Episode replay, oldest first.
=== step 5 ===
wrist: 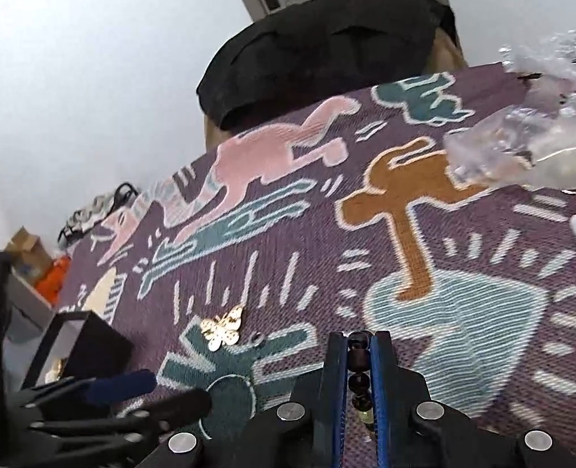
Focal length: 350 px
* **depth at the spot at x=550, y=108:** 8 inches.
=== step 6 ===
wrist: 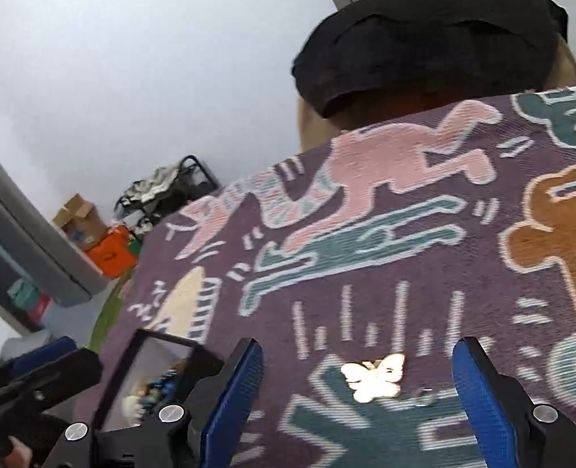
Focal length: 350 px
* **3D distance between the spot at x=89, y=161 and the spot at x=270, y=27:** 57 inches.
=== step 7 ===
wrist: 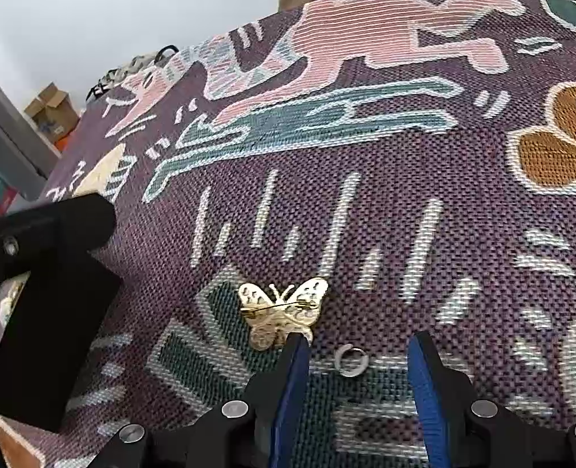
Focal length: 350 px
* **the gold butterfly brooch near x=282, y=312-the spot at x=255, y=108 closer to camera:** The gold butterfly brooch near x=282, y=312.
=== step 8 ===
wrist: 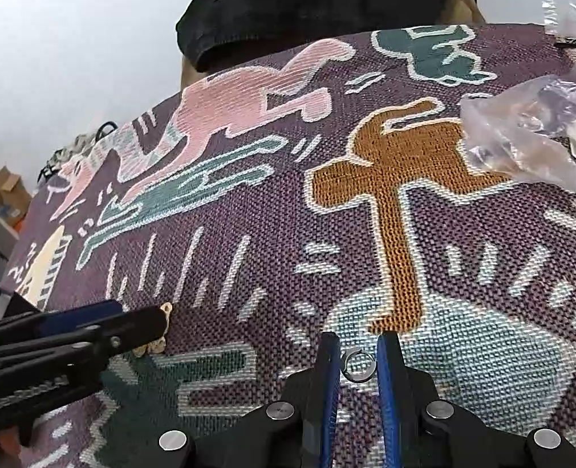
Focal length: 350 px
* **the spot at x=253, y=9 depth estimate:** 19 inches.
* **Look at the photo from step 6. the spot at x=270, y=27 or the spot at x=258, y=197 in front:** The spot at x=258, y=197.
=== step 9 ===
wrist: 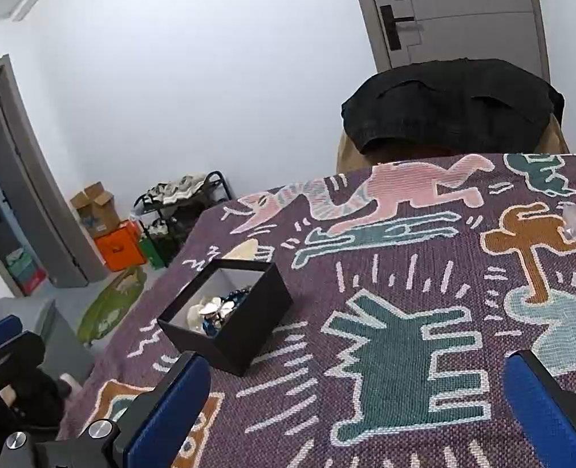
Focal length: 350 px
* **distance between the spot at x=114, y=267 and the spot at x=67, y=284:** 28 inches.
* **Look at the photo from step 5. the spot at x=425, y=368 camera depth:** 7 inches.
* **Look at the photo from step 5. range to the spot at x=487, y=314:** 7 inches.
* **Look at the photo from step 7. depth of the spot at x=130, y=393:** 6 inches.
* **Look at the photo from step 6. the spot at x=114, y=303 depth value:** 91 inches.
